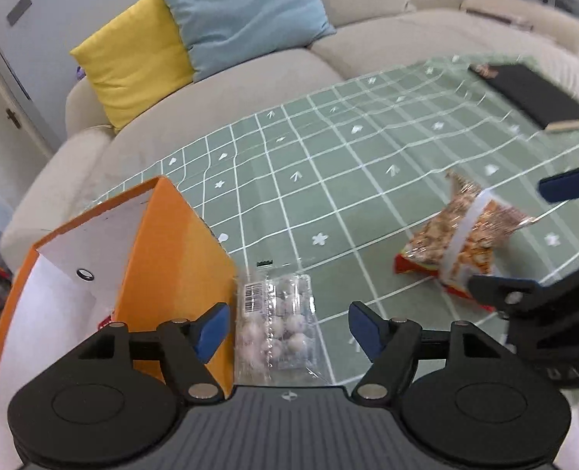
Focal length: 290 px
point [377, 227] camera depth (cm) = 23.7
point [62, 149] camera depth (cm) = 76.5
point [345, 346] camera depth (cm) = 18.4
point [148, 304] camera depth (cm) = 13.3
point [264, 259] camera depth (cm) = 25.6
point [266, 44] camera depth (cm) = 67.3
